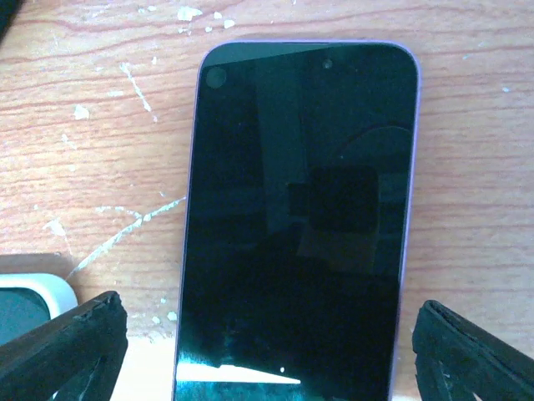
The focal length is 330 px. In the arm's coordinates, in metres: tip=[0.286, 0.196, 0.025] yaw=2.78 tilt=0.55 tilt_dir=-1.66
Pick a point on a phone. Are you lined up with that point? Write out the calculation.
Phone: pixel (296, 217)
Spot straight below the gripper: (276, 302)
Gap right in the picture ≈ 0.007 m
Gap up in the picture ≈ 0.027 m
Picture right, in the arm's axes = (cos(yaw), sin(yaw)) = (cos(2.78), sin(2.78)) = (-0.935, 0.354)
Picture up, in the arm's axes = (-sin(yaw), cos(yaw)) = (-0.354, -0.935)
Move = gap right * picture right + gap up * picture up = 0.007 * (-0.935, 0.354) + 0.027 * (-0.354, -0.935) = (-0.016, -0.023) m
Target = tip + move = (0.286, 0.196) + (-0.016, -0.023) = (0.270, 0.173) m
Length of the move = sqrt((-0.016)^2 + (-0.023)^2) = 0.028 m
Lined up (within 0.02 m)? 0.028 >= 0.02, so no
